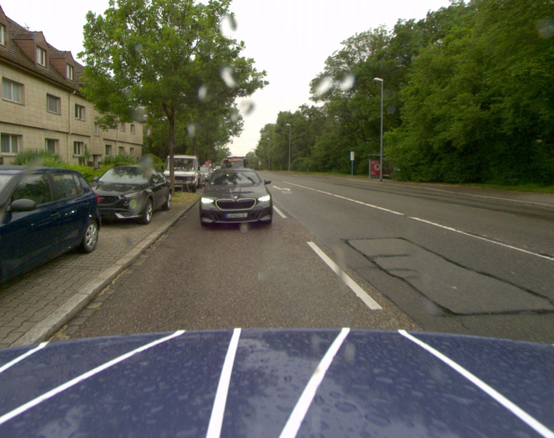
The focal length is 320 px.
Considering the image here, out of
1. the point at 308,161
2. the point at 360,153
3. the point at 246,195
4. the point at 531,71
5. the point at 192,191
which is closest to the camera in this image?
the point at 246,195

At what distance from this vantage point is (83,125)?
2104cm

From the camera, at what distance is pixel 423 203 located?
14109 millimetres

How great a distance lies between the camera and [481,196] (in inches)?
724

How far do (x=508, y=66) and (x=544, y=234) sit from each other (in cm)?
1003

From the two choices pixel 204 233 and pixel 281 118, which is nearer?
pixel 204 233

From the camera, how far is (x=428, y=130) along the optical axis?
27.3 m

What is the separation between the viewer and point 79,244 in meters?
4.85

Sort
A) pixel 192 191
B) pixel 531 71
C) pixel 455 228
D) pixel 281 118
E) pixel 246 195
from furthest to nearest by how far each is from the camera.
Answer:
1. pixel 281 118
2. pixel 192 191
3. pixel 531 71
4. pixel 455 228
5. pixel 246 195

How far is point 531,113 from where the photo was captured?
1620cm

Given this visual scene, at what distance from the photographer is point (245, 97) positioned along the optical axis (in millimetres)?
13449

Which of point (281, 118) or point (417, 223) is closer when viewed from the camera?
point (417, 223)

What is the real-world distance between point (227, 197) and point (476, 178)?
23755 mm

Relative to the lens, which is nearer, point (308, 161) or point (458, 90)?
point (458, 90)

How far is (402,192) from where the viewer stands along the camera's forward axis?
20098mm

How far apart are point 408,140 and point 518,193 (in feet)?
41.8

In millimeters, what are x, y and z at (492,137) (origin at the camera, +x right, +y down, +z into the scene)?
(14363, -5636, 23076)

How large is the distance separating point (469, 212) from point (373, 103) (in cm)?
3214

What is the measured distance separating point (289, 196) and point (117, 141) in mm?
20479

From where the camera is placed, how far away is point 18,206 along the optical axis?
4.84 meters

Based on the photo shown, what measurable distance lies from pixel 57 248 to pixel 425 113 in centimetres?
2781

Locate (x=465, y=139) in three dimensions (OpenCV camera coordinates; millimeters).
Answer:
(11804, -5197, 21482)

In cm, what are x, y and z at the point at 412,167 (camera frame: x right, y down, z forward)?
(1231, -492, 3114)
